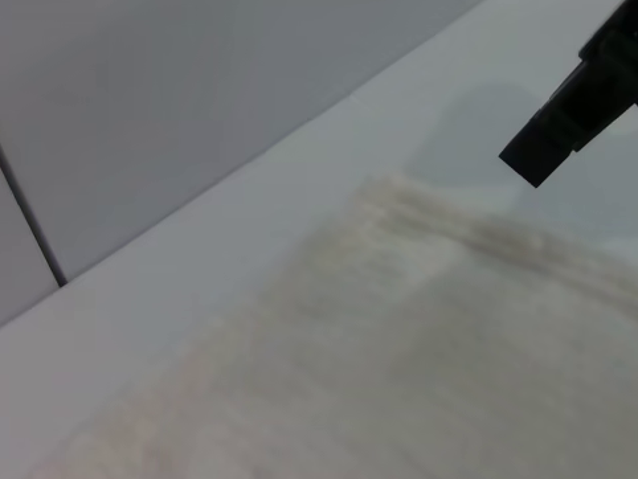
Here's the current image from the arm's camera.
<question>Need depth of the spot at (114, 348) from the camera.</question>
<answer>approx. 35.2cm</answer>
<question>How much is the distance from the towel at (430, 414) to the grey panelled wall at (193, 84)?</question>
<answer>approx. 20.0cm</answer>
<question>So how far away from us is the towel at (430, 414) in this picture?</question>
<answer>approx. 29.7cm</answer>
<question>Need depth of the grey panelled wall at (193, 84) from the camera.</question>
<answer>approx. 39.6cm</answer>
